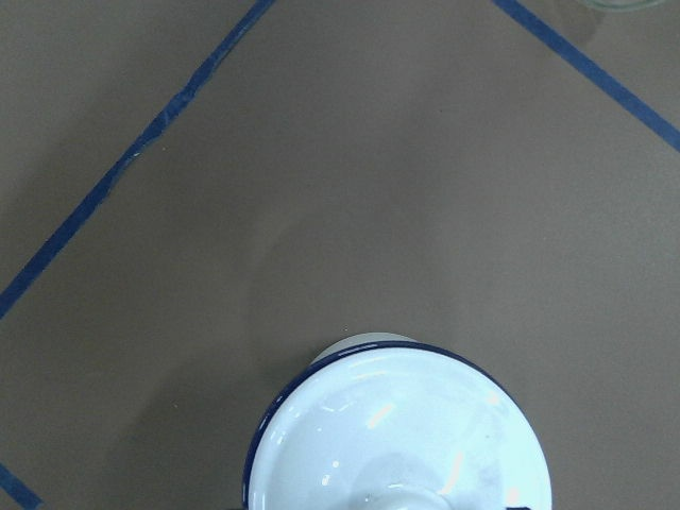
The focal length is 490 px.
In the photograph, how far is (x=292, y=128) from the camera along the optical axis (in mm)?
285

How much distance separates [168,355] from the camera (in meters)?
0.278

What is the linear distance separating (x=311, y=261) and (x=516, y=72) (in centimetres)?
16.1

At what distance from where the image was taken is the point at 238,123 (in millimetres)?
285

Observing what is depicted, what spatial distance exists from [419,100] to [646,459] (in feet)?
0.785

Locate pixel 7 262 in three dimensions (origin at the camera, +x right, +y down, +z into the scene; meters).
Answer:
(-0.190, 0.003, 0.281)

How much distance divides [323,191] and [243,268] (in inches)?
2.48

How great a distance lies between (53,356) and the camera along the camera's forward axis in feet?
0.913

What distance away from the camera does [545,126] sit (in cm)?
28.4

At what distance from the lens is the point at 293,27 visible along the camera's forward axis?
28.8 cm

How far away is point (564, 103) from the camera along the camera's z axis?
0.284 meters

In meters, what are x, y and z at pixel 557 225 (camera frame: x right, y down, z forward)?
(0.123, -0.018, 0.281)

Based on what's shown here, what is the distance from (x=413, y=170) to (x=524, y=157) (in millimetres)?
64

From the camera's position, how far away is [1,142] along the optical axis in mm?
285

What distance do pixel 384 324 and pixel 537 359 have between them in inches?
3.46

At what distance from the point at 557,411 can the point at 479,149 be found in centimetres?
15.4

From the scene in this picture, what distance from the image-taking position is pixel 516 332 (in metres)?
0.278

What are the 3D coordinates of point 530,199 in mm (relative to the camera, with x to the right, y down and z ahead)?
(108, -33, 282)
